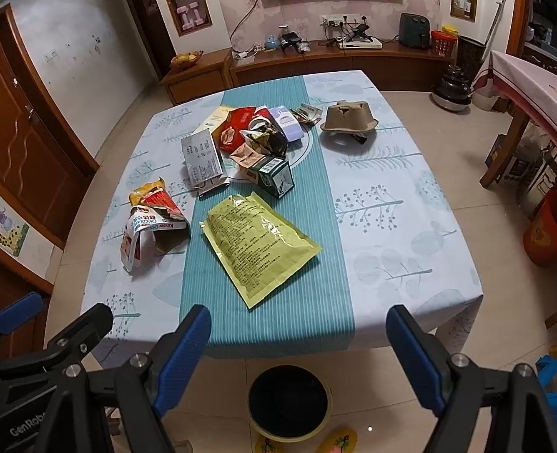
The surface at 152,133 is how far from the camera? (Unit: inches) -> 24.4 inches
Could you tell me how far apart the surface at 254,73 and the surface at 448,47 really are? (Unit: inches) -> 60.4 inches
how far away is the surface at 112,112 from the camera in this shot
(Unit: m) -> 2.186 meters
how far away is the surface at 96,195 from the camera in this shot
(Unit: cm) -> 170.1 centimeters
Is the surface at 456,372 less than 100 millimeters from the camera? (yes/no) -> Yes
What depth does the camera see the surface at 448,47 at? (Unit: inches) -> 50.4 inches
